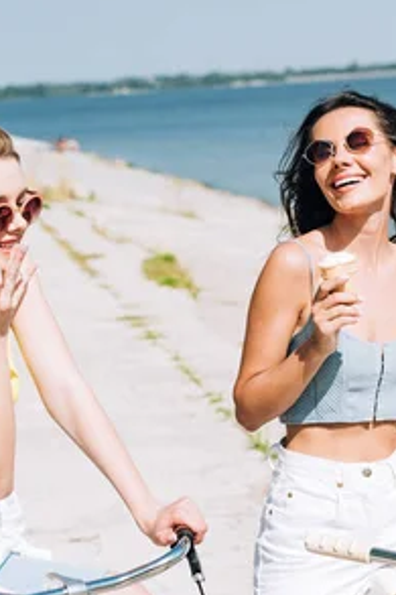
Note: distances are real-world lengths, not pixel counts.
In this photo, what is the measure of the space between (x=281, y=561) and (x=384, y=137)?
1065mm

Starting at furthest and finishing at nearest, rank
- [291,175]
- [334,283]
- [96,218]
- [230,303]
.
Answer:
[96,218] → [230,303] → [291,175] → [334,283]

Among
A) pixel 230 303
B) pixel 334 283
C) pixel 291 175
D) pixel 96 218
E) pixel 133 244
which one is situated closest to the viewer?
pixel 334 283

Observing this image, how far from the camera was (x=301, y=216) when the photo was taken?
3353 mm

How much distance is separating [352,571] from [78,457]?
5011mm

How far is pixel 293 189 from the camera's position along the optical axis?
11.0ft

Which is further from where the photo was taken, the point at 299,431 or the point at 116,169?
the point at 116,169

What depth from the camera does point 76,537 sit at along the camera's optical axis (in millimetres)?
6426

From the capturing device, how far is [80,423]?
3043 millimetres

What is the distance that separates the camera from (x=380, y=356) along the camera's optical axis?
3.02m

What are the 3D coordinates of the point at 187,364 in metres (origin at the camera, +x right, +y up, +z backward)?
(-0.08, -0.54, -10.33)

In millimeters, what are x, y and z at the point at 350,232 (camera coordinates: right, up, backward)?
(384, 164, -3185)

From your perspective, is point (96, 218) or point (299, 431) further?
point (96, 218)

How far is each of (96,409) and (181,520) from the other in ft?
1.41

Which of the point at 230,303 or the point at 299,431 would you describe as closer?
the point at 299,431

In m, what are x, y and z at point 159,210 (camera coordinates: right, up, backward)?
(-0.88, 2.00, -29.02)

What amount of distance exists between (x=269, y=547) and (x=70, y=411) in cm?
57

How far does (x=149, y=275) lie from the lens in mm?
15740

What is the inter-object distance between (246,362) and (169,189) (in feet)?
125

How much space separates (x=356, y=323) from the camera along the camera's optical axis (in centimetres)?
302

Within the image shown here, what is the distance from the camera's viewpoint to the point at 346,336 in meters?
3.02

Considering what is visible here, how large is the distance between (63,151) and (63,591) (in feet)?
187

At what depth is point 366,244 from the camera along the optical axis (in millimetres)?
3179
